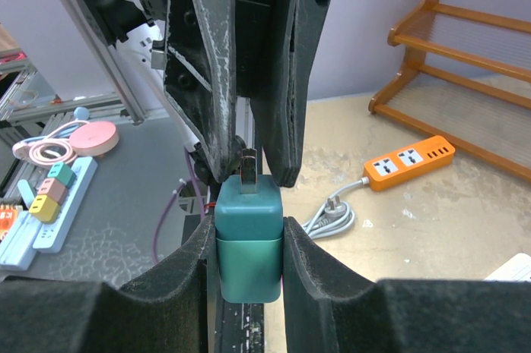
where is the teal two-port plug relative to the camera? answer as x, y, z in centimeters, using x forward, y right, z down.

[12.6, -0.2, 1.4]

